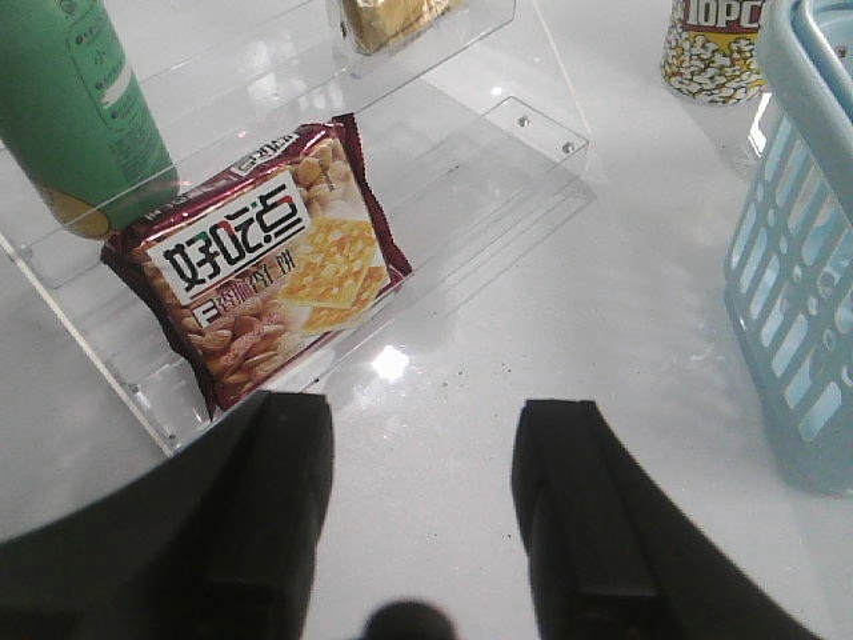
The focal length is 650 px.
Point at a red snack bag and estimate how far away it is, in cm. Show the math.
Position in the image: (271, 259)
Opposite edges: (163, 326), (375, 200)
Size in the image = √((375 − 163)² + (326 − 200)²) = 247 px
True size ≈ 13.7 cm
Distance from the camera = focal length × true size / size in the image = 650 × 13.7 / 247 = 36.1 cm
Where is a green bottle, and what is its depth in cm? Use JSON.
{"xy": [77, 127], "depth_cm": 29.0}
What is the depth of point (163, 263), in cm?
31.1
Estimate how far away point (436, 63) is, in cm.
43.0
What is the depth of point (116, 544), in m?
0.071
